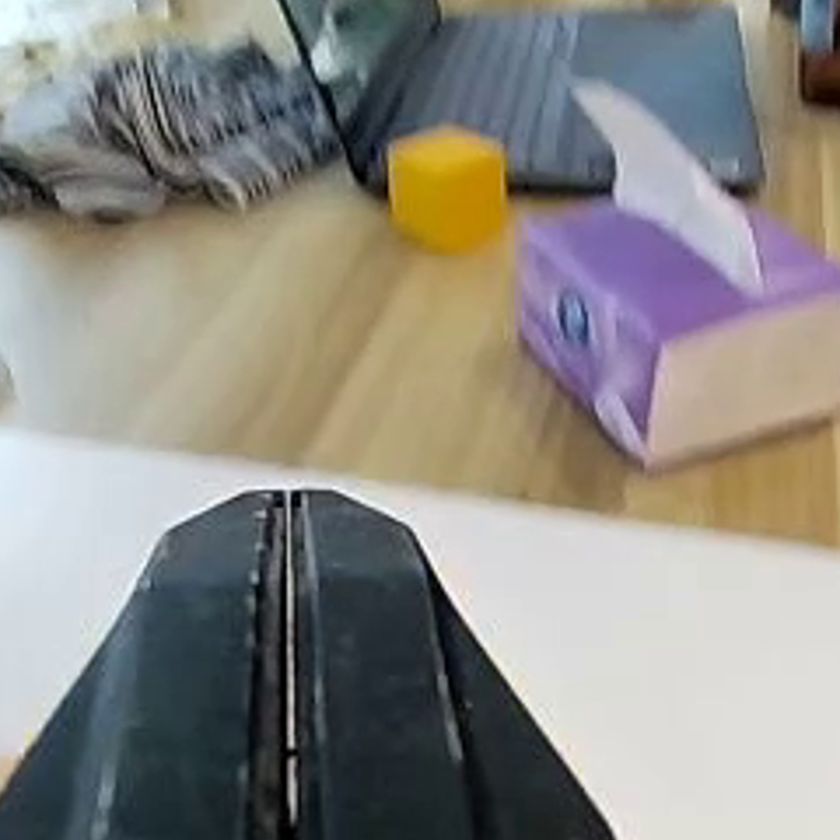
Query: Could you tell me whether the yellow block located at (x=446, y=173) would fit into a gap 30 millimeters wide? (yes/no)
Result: No
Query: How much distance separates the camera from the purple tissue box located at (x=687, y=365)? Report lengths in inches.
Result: I'd say 14.1 inches.
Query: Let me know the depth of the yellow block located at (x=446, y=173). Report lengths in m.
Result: Approximately 0.510 meters.
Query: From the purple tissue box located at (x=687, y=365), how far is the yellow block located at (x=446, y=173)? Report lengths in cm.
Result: About 19.5 centimeters, straight-line.
